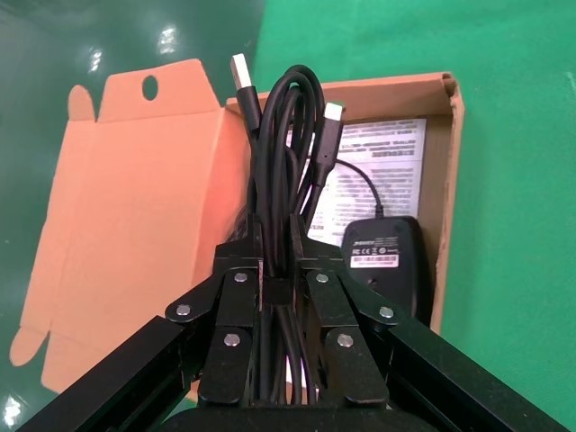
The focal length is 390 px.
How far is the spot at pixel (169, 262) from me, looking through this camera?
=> 12.8 in
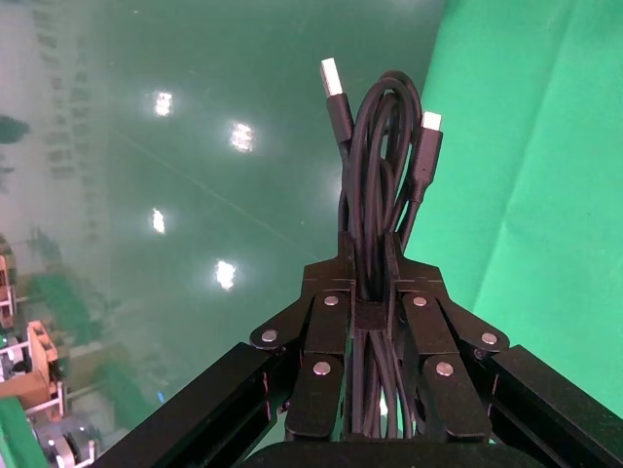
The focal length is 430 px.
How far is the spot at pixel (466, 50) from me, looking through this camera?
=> 14.1 in
